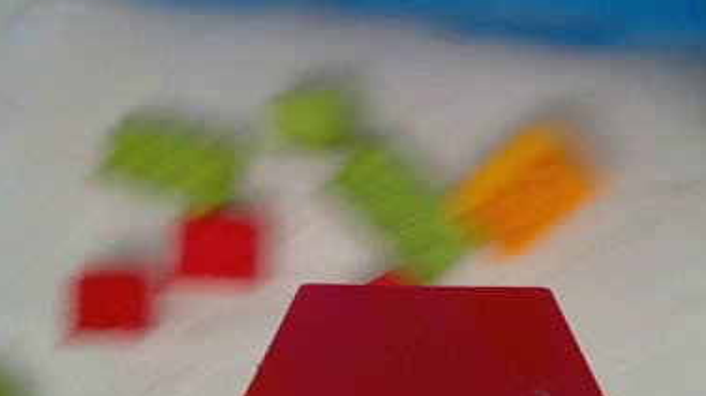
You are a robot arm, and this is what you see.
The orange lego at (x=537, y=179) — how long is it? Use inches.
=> 2.0 inches
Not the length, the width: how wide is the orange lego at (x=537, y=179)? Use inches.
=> 1.4 inches
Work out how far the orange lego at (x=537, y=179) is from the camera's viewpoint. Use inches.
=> 10.8 inches
